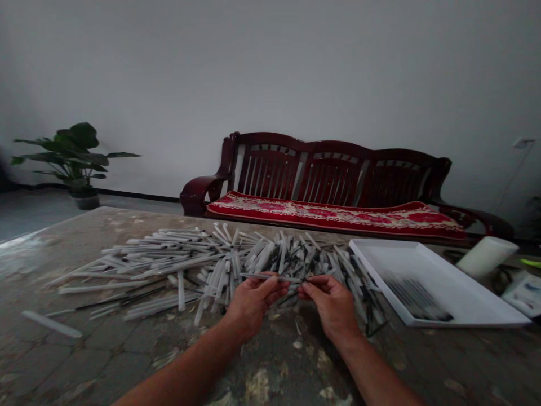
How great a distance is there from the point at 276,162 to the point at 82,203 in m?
1.658

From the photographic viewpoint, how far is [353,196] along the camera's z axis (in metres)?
1.471

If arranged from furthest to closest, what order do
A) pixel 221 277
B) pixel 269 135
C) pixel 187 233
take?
pixel 269 135 > pixel 187 233 > pixel 221 277

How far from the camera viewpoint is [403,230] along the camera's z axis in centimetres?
101.9

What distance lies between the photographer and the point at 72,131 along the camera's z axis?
131.3cm

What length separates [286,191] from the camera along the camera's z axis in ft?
4.712

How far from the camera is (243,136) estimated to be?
53.38 inches

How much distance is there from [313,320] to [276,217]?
684 mm

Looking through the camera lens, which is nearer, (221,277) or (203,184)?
(221,277)

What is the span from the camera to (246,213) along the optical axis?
3.303 ft

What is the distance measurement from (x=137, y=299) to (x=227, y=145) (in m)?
1.269

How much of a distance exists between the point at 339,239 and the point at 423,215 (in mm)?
1052

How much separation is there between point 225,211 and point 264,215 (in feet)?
0.740

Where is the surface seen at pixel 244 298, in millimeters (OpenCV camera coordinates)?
(-42, 211, 301)

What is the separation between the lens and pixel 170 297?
1.209ft

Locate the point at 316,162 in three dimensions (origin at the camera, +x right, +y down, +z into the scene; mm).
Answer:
(367, -430, 1391)

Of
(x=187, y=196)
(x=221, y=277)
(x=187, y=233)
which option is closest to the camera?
(x=221, y=277)

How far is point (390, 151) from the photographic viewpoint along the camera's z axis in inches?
52.74

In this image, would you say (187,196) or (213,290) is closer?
(213,290)

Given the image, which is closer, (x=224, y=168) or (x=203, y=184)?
(x=203, y=184)

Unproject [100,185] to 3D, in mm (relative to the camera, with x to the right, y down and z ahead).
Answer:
(-1377, -194, 1489)

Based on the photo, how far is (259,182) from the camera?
1.438 meters

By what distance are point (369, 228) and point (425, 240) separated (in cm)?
30.7
